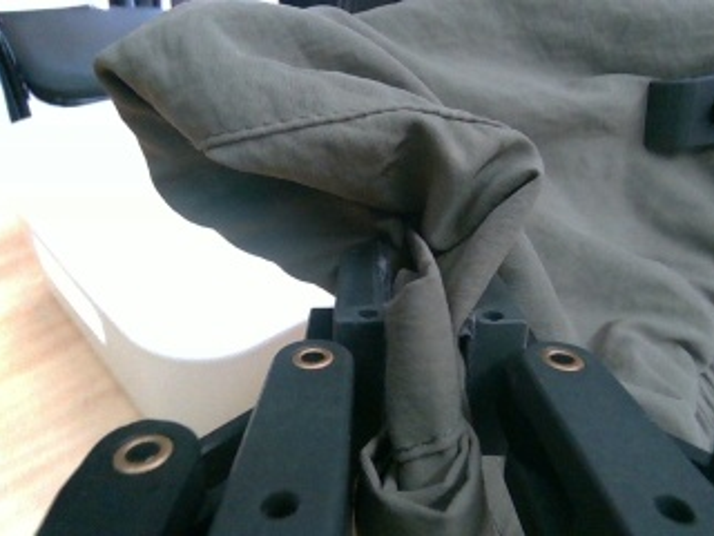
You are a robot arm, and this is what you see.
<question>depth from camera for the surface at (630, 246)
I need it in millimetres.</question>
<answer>171 millimetres</answer>
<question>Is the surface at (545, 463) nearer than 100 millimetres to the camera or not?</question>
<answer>yep</answer>
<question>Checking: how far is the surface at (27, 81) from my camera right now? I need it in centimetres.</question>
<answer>83.4 centimetres</answer>
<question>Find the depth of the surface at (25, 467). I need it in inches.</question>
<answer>8.9 inches</answer>
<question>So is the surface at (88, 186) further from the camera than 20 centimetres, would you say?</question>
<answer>yep</answer>
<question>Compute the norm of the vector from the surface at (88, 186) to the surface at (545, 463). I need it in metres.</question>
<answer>0.320 metres</answer>
